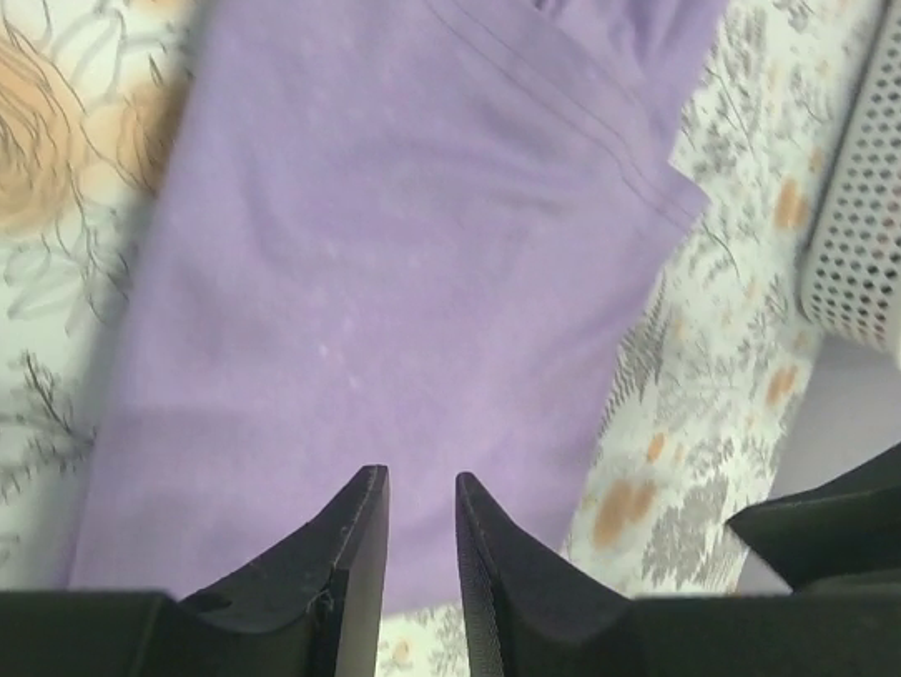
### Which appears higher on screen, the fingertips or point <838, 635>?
The fingertips.

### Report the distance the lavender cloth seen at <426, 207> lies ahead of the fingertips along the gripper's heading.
Approximately 111 millimetres.

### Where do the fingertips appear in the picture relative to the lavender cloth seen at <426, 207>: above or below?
Below.

